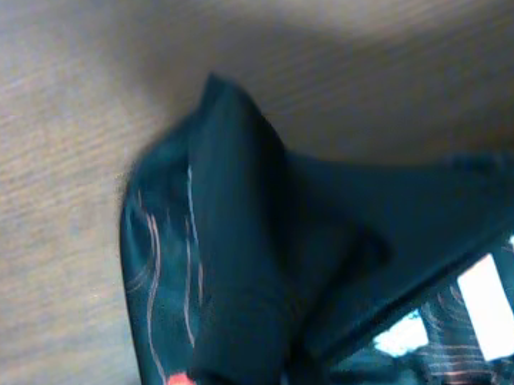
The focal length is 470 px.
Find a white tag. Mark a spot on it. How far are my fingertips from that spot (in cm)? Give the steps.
Where the fingertips would meet: pixel (260, 354), depth ≈ 9.5 cm
White tag: pixel (487, 305), depth ≈ 28.3 cm
Ahead = object depth - fingertip depth = 28.3 - 9.5 = 18.8 cm
Right of the fingertips ≈ 13.8 cm
Down from the fingertips ≈ 3.7 cm
Distance = √(ahead² + right² + down²) = √(18.8² + 13.8² + 3.7²) = 23.6 cm
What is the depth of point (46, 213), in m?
0.271
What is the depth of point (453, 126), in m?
0.287
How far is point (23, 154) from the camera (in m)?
0.271
